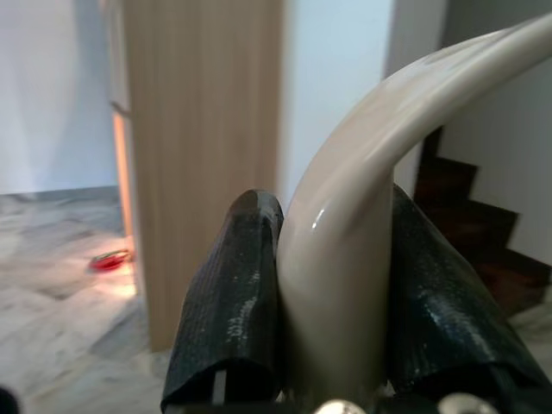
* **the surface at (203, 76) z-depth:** 94 cm
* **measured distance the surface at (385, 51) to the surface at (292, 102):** 34 cm
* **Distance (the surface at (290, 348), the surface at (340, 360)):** 1 cm
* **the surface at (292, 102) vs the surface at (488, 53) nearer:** the surface at (488, 53)
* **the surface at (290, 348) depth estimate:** 6 cm
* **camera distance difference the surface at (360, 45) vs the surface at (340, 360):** 76 cm
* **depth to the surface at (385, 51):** 78 cm
